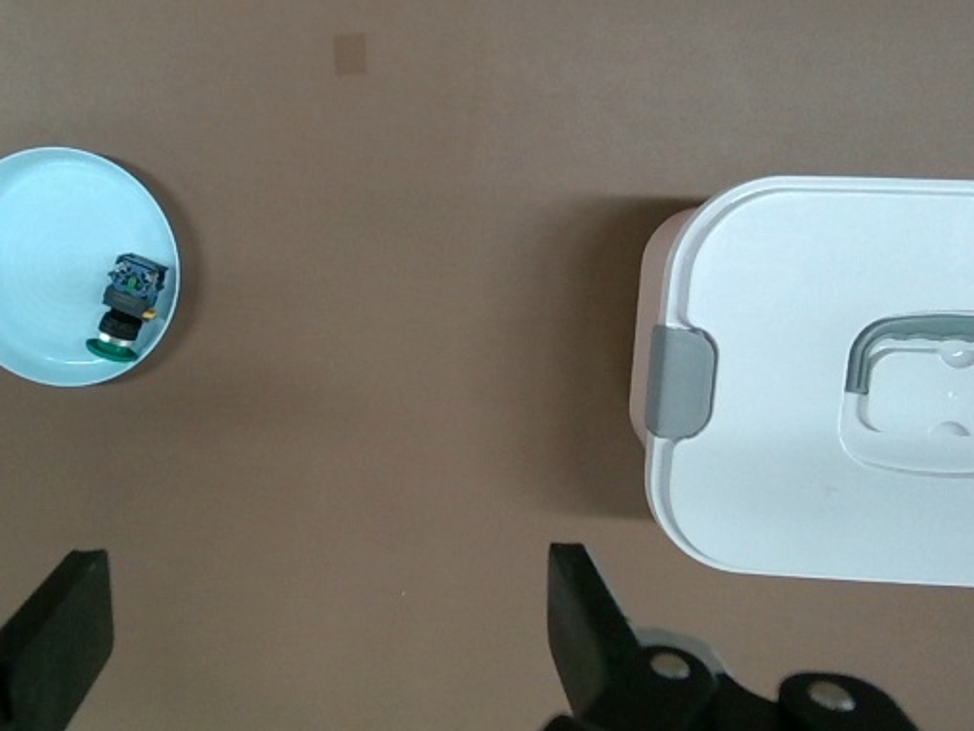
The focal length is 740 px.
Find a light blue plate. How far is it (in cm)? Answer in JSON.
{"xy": [41, 224], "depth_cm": 57.7}
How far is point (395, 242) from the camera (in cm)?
57.3
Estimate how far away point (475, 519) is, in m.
0.603
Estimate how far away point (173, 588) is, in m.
0.621
